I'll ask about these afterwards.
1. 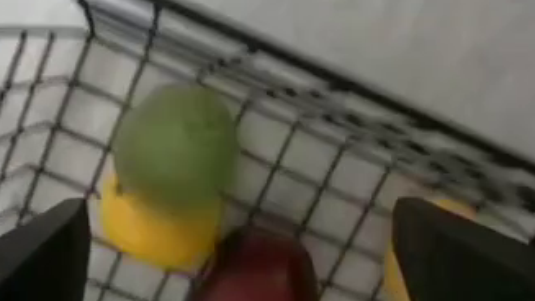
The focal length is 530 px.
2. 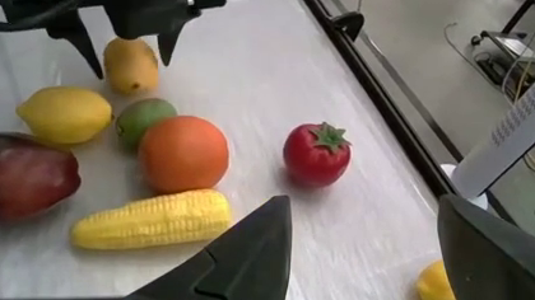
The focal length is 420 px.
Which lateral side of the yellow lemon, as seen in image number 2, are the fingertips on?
right
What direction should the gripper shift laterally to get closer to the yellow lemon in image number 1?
left
